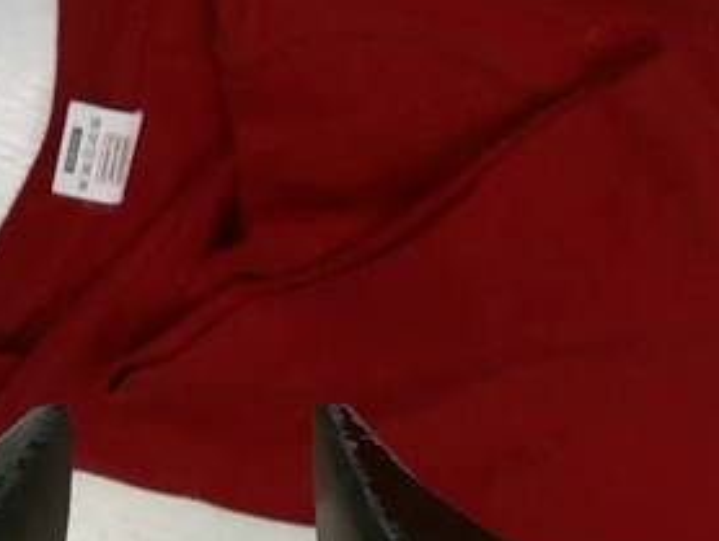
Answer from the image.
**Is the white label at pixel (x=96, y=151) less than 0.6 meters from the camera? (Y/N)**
Y.

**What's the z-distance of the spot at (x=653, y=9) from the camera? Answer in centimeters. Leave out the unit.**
28.7

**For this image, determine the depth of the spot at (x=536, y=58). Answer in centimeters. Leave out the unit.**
28.3

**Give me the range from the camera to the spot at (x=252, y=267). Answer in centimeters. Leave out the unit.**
28.0

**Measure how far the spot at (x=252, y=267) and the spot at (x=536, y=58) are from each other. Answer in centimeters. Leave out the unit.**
9.7

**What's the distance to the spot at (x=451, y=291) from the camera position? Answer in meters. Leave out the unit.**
0.295

